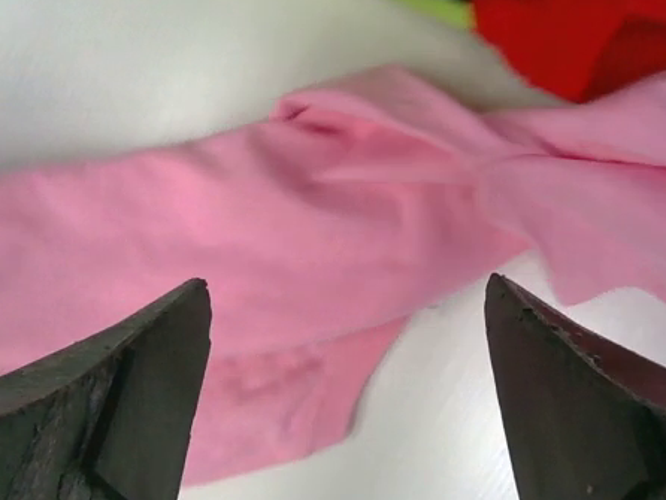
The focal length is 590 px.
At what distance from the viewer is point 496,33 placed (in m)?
0.221

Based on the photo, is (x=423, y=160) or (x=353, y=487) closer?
(x=423, y=160)

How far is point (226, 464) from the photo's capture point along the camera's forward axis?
34.6 cm

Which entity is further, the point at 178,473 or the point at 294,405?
the point at 294,405

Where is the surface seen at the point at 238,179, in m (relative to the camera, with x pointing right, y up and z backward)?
(-0.053, 0.040, -0.330)

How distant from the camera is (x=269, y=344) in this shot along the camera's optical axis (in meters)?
0.336

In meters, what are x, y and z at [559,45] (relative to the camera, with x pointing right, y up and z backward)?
(0.085, 0.077, -0.210)

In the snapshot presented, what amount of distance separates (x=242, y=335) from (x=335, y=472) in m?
0.092

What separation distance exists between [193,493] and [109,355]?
0.961 feet

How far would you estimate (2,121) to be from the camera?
37.5 centimetres

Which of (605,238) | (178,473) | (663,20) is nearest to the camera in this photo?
(178,473)

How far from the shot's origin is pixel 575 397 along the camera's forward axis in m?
0.090

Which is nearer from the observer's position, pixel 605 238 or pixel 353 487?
pixel 605 238

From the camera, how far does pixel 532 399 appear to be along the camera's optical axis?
11.3 cm

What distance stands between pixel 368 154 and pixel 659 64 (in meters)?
0.142

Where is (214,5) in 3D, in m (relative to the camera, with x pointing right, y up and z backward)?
(-0.069, 0.143, -0.336)

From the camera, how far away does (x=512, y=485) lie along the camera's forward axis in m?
0.311

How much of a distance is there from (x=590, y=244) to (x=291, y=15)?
0.202 meters

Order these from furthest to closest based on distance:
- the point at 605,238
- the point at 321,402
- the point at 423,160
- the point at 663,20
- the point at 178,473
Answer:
the point at 321,402
the point at 423,160
the point at 605,238
the point at 663,20
the point at 178,473

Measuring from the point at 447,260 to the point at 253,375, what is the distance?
0.129m

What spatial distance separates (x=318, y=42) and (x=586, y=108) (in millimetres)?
153

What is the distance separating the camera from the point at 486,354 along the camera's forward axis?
309 millimetres

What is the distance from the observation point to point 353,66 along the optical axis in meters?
0.318
